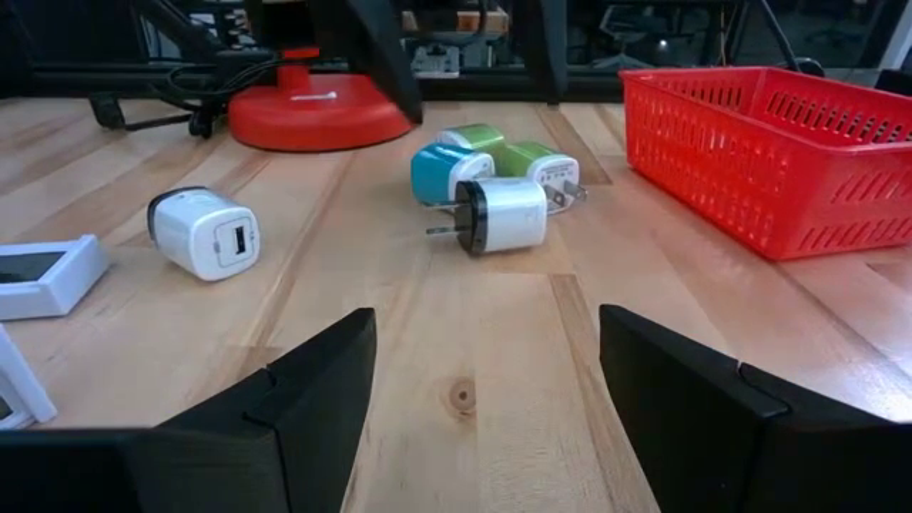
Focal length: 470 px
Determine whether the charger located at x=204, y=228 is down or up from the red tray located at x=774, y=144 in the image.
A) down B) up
A

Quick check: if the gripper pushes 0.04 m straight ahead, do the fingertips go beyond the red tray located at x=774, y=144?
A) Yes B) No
B

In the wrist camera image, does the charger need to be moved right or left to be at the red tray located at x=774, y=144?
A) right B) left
A

